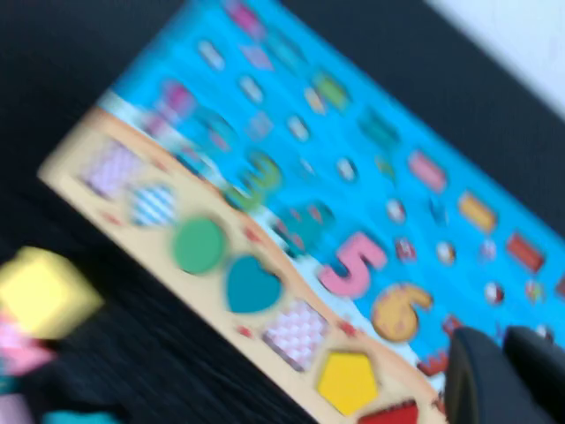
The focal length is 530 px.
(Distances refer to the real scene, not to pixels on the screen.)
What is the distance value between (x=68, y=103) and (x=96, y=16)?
0.209ft

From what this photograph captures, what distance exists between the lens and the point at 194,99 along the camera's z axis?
0.347 meters

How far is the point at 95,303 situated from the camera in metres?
0.333

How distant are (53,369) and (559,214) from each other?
1.084 feet

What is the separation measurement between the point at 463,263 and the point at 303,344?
4.40 inches

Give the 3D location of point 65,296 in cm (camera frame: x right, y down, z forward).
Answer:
(-12.1, 4.5, 31.1)

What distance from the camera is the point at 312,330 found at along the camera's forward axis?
327mm

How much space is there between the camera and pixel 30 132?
1.142 feet

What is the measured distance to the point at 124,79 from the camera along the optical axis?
35.3 cm

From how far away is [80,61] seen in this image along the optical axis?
0.355 m

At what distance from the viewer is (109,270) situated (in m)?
0.337

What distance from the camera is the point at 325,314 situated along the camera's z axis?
0.328 meters

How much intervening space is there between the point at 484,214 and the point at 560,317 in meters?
0.078

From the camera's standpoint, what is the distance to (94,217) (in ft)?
1.100

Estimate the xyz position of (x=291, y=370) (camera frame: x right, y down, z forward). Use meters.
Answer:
(0.010, 0.093, 0.327)

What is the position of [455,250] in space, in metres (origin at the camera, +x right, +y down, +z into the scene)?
(0.112, 0.020, 0.334)

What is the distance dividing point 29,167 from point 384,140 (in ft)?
0.750

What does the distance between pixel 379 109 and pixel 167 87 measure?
13.9cm
